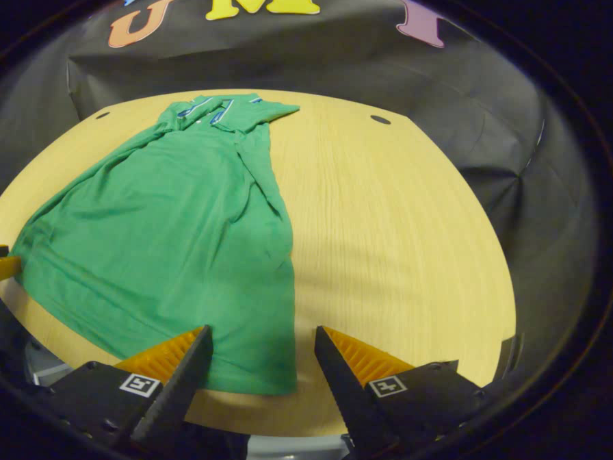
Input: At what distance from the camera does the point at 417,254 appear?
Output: The camera is 221 mm from the point at 417,254.
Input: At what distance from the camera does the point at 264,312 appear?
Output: The camera is 154 mm from the point at 264,312.
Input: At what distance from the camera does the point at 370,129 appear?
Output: The camera is 409 mm from the point at 370,129.
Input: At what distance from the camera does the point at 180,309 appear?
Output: The camera is 139 mm from the point at 180,309.
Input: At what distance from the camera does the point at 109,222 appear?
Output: The camera is 163 mm from the point at 109,222.
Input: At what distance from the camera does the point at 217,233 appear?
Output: The camera is 186 mm from the point at 217,233.
